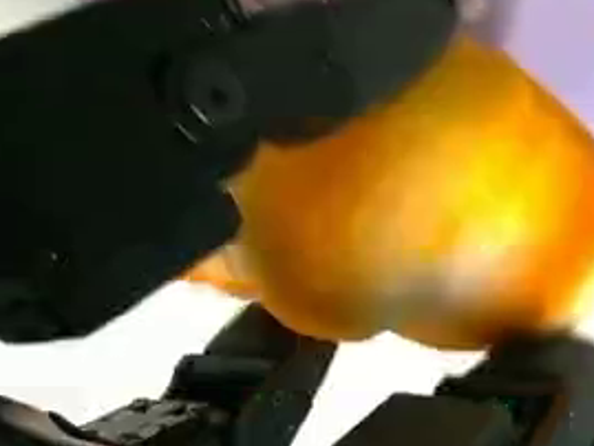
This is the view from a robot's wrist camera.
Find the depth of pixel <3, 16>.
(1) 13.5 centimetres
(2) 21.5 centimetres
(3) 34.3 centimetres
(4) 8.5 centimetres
2
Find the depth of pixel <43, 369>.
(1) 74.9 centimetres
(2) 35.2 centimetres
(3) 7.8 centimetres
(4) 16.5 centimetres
2
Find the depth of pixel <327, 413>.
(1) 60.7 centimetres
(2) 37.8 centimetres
2
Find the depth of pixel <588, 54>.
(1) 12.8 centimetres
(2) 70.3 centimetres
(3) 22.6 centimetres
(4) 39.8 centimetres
3
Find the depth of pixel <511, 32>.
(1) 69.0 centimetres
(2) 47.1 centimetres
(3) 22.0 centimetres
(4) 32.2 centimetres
3
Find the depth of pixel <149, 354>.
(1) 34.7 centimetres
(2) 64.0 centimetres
1
